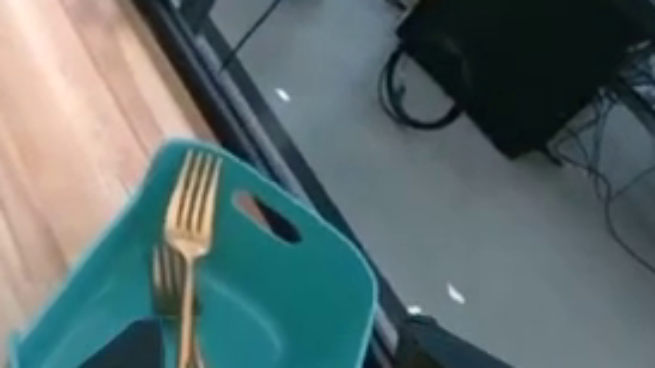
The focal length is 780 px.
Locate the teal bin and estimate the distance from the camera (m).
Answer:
(271, 340), 0.465 m

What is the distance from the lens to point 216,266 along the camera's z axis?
0.465 metres

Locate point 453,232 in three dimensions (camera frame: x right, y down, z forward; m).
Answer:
(0.337, 0.138, 2.215)

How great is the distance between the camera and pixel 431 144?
2456 millimetres

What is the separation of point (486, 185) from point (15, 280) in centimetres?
217.5

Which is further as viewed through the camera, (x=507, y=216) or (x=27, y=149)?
(x=507, y=216)

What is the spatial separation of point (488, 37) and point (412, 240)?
2.500 feet

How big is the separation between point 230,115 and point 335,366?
0.237 m

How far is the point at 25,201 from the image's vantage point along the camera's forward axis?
0.441m

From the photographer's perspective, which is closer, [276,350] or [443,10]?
[276,350]

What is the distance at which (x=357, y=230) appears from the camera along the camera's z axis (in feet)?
6.534

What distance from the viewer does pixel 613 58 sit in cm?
235.4

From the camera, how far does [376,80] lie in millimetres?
2543

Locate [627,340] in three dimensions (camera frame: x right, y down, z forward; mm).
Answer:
(846, 452, 2341)

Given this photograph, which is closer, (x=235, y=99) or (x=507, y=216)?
(x=235, y=99)

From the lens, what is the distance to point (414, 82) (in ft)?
8.503

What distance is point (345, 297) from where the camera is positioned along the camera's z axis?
0.440 metres

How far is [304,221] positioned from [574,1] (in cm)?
208.6
